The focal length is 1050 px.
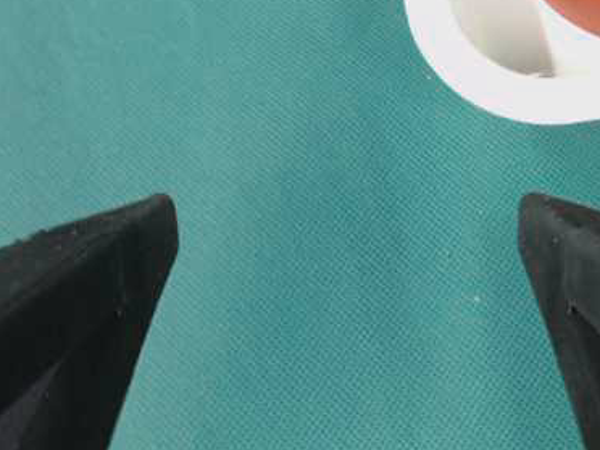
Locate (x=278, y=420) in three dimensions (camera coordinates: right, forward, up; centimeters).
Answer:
(-0.5, 25.3, -4.7)

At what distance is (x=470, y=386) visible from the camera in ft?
0.833

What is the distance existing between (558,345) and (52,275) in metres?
0.065

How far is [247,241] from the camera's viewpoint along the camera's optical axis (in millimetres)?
267

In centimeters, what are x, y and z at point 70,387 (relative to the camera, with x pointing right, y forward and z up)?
(-2.8, 13.0, -2.0)

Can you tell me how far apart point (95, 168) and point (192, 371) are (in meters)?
0.059

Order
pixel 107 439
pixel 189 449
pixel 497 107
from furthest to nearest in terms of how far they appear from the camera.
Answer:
pixel 189 449, pixel 497 107, pixel 107 439

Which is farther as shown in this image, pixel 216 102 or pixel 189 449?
pixel 216 102

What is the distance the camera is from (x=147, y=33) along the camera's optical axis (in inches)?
11.25

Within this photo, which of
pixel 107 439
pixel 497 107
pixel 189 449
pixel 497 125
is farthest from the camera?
pixel 497 125

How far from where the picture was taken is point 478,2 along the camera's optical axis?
0.923ft

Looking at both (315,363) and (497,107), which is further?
(315,363)

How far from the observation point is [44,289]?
0.361 ft

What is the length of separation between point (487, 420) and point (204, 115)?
0.107 metres

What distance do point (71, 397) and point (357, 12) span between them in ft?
0.590

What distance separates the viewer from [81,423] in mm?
126

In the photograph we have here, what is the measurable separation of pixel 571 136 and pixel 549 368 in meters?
0.062

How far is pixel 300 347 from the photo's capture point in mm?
258

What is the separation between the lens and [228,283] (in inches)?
10.39

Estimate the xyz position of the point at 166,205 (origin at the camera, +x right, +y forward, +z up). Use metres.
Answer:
(-0.019, 0.153, 0.003)

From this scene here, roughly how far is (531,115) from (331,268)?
0.065m

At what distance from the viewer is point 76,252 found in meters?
0.122

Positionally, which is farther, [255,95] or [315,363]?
[255,95]
